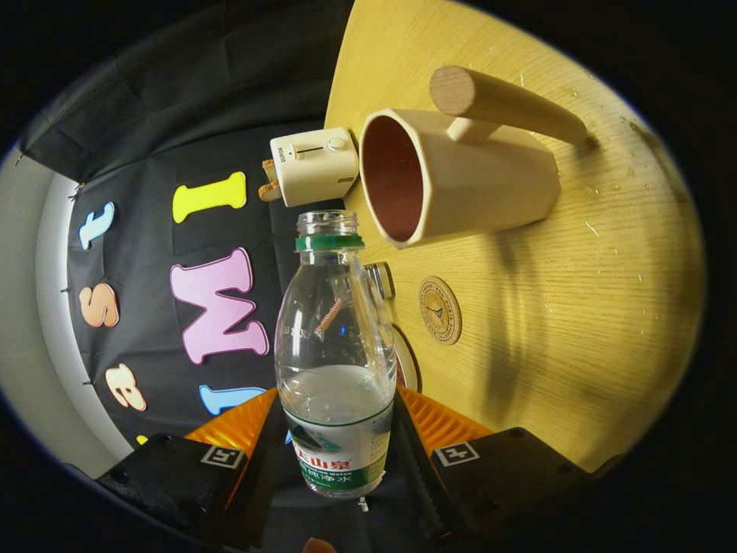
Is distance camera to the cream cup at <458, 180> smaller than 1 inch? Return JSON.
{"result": false}

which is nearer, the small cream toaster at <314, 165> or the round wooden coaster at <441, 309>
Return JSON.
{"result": "round wooden coaster"}

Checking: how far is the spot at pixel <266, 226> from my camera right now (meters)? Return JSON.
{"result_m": 0.704}

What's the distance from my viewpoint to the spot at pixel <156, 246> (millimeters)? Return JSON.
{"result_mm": 627}

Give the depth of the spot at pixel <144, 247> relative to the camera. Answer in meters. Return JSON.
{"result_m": 0.616}

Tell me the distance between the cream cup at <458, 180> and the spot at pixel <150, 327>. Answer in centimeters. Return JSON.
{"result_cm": 93.8}

